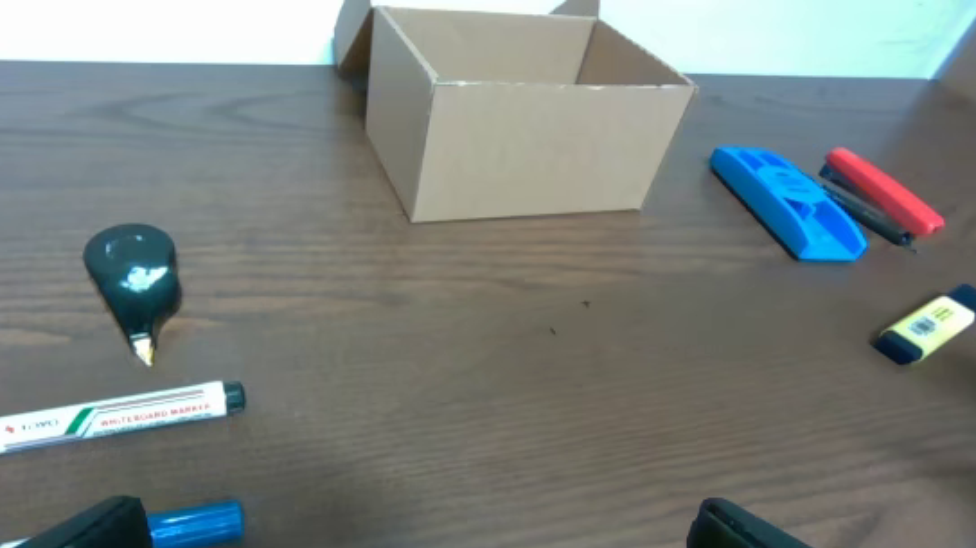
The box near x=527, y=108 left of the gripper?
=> No
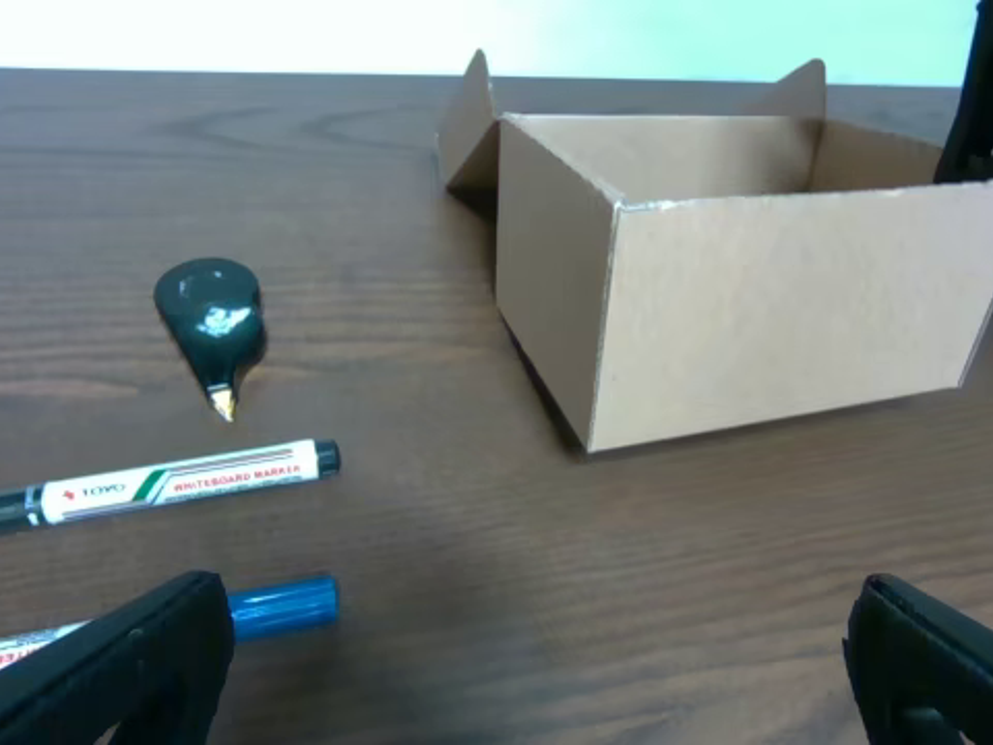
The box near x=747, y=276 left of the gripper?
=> No
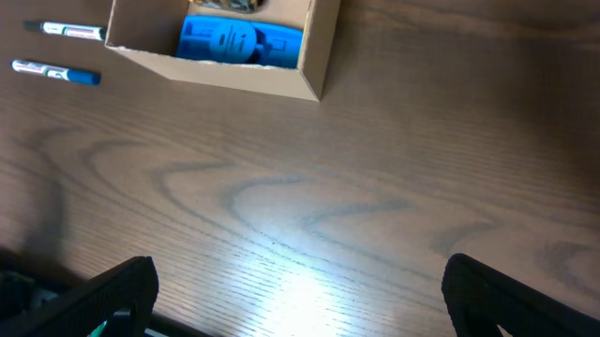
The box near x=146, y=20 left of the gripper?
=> Yes
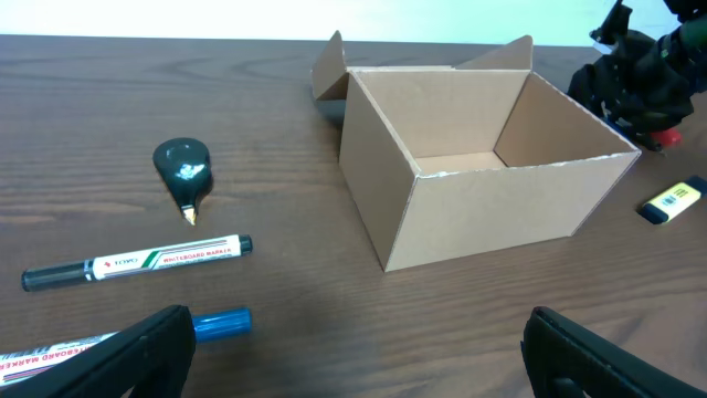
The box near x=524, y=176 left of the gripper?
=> No
